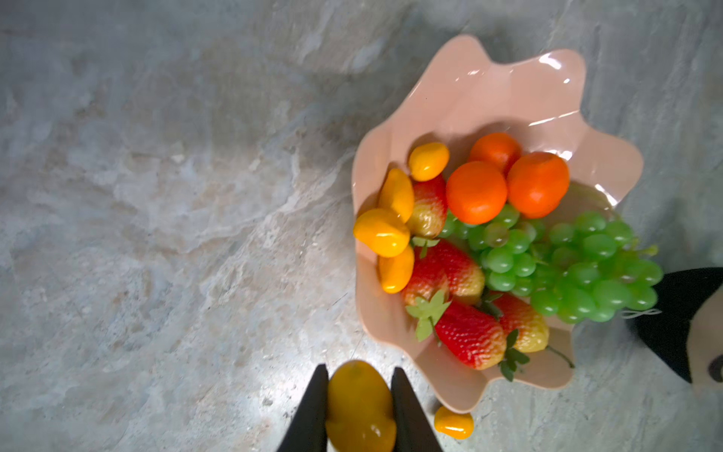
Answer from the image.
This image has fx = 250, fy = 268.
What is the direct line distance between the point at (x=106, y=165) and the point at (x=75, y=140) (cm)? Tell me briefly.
approx 2.3 centimeters

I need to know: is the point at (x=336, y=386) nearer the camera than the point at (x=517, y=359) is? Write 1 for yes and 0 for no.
1

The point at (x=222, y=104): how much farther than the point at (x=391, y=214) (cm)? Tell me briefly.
Something like 2.9 centimeters.

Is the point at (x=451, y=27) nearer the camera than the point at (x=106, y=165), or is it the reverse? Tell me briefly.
The point at (x=106, y=165) is nearer the lens.

